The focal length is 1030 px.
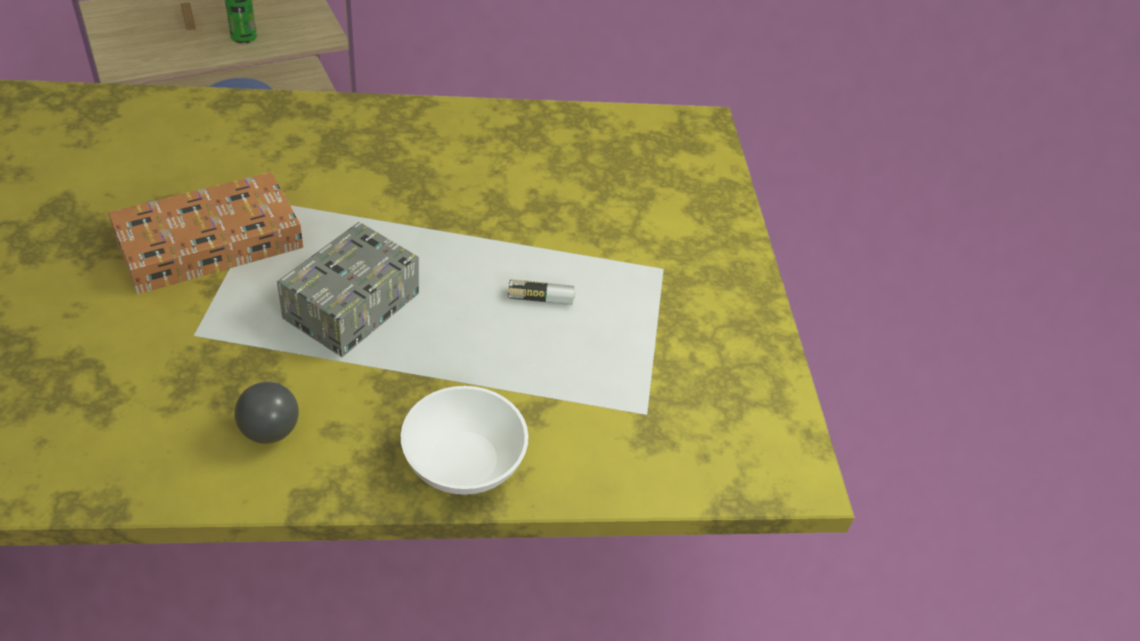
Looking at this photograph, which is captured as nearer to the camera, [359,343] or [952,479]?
[359,343]

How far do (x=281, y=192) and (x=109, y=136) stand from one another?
0.26 meters

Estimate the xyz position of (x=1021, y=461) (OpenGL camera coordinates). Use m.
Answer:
(0.830, -0.259, -1.887)

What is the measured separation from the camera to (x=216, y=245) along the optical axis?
3.496 feet

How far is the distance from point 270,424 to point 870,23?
2474 millimetres

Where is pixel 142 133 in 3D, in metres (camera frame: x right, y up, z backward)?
(-0.512, 0.225, -1.233)

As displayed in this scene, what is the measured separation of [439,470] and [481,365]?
0.14 metres

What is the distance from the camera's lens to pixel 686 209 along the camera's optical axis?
4.059ft

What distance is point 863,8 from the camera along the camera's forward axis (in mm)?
2968

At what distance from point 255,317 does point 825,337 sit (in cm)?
130.1

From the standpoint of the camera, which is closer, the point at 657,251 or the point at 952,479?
the point at 657,251

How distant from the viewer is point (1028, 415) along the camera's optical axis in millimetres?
1966

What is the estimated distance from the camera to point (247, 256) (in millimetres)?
1095

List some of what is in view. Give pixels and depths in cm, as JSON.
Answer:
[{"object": "box", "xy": [349, 288], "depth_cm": 101.7}, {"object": "bowl", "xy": [464, 439], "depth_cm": 97.1}]

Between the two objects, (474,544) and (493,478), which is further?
(474,544)

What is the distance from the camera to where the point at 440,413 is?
969 millimetres

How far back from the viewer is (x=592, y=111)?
1.35 meters

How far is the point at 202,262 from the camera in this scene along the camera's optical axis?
42.13 inches
